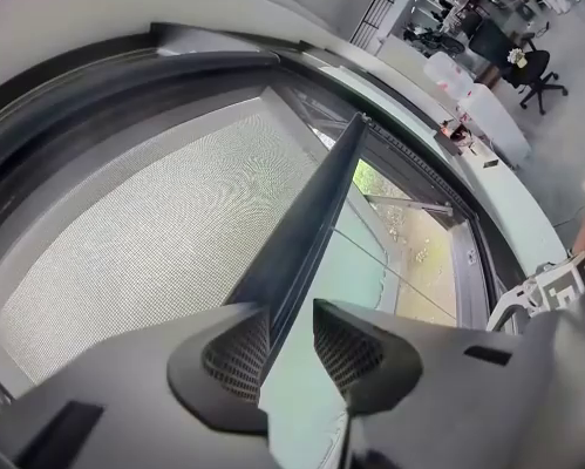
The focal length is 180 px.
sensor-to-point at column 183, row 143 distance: 279 millimeters
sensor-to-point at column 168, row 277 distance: 227 millimeters
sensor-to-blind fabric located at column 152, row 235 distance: 224 millimeters
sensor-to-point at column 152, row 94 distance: 163 millimeters
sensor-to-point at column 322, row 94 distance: 392 millimeters
